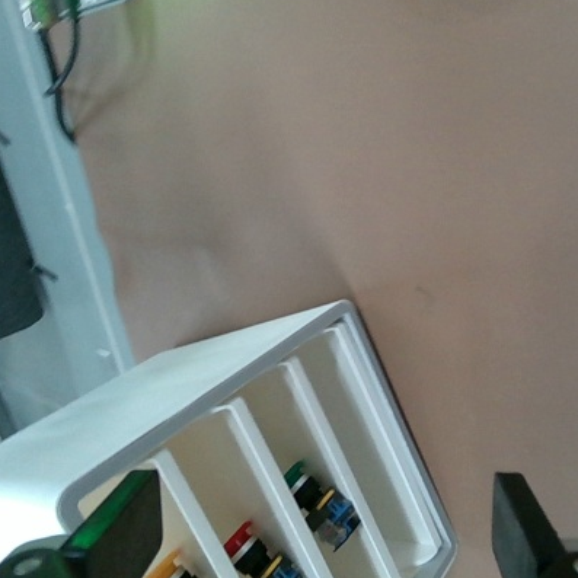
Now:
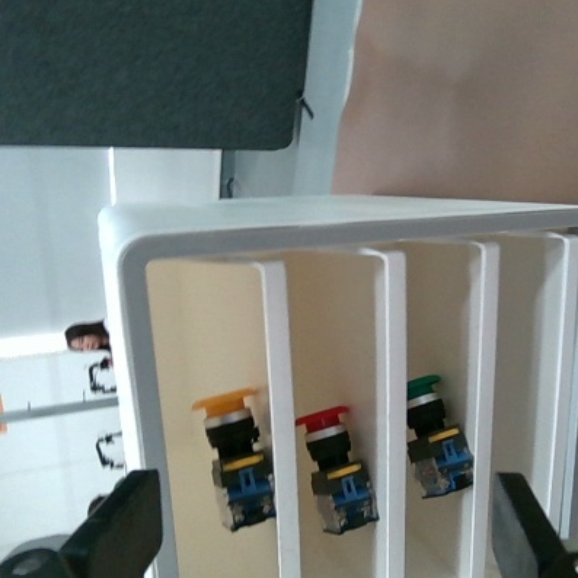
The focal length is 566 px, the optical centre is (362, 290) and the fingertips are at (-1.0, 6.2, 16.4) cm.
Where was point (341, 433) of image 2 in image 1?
[255, 542]
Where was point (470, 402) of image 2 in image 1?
[330, 465]
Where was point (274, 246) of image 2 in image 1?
[158, 441]
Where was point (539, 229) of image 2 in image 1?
[317, 332]
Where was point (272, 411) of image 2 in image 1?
[207, 552]
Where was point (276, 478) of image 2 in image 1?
out of view
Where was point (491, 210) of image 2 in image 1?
[282, 336]
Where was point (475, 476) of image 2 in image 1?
[360, 514]
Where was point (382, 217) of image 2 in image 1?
[216, 381]
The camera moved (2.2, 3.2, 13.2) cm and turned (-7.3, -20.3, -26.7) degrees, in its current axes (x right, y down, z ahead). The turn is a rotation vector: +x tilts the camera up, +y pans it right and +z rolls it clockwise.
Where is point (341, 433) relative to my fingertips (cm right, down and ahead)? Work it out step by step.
Same point in image 1: (255, 542)
Lens distortion: small
Without the rotation = (255, 542) rotated by (7.3, 20.3, 26.7) degrees = (372, 431)
Shift in x = 372 - 341 = 31 px
Pixels from centre = 372 - 362 = 10 px
Depth = (focal length · move right - pixels from centre · move ahead) / shift = (566 · 2.2 - 10 · 13.2) / 31 = (1245.2 - 132) / 31 = 1113.2 / 31 = 35.9 cm
Right of the camera = (x - centre x) · depth / focal length = (341 - 362) · 35.9 / 566 = -1.3 cm
Down from the camera = (y - centre y) · depth / focal length = (433 - 290) · 35.9 / 566 = 9.1 cm
From the fingertips = (right, down, depth) - fingertips = (-1.3, 9.1, 35.9) - (-1.0, 6.2, 16.4) = (-0.3, 2.9, 19.5) cm
Between the fingers? no
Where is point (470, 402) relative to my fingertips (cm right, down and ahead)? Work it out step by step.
Same point in image 1: (330, 465)
Lens distortion: small
Without the rotation = (330, 465) rotated by (7.3, 20.3, 26.7) degrees = (466, 407)
Shift in y = 407 - 402 = 5 px, too small to triangulate
Estimated depth ≈ 36.7 cm
Right of the camera = (x - centre x) · depth / focal length = (470 - 362) · 36.7 / 566 = 7.0 cm
Down from the camera = (y - centre y) · depth / focal length = (402 - 290) · 36.7 / 566 = 7.3 cm
From the fingertips = (right, down, depth) - fingertips = (7.0, 7.3, 36.7) - (-1.0, 6.2, 16.4) = (8.0, 1.1, 20.3) cm
Between the fingers? no
